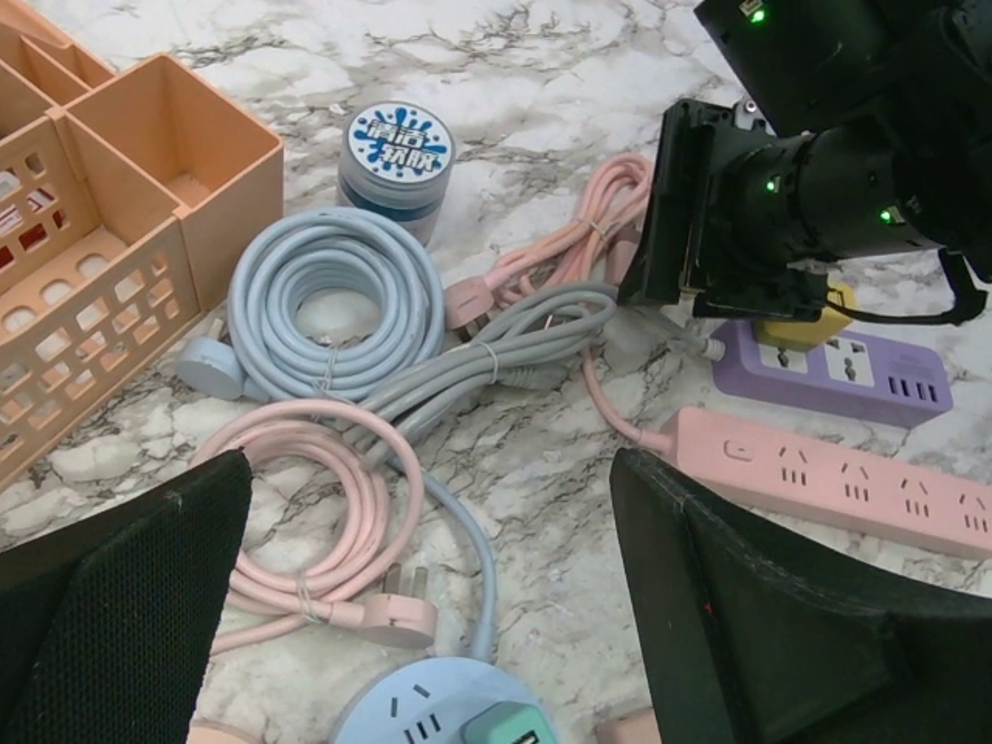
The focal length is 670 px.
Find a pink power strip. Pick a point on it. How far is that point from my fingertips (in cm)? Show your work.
Where the fingertips would meet: pixel (430, 464), depth ≈ 14.9 cm
Pink power strip: pixel (788, 473), depth ≈ 39.1 cm
Forward = object depth - fingertip depth = 39.1 - 14.9 = 24.2 cm
Right of the fingertips ≈ 19.7 cm
Down from the fingertips ≈ 3.6 cm
Distance = sqrt(forward^2 + right^2 + down^2) = sqrt(24.2^2 + 19.7^2 + 3.6^2) = 31.4 cm
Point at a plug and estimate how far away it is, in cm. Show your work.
Location: (400, 619)
Edges: (365, 600), (437, 613)
Apparent size = sqrt((437 - 365)^2 + (613 - 600)^2) = 73 px
Real size ≈ 3.4 cm
Depth = focal length * real size / apparent size = 670 * 3.4 / 73 = 31.2 cm
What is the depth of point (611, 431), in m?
0.409
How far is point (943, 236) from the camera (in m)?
0.230
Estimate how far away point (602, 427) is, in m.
0.409
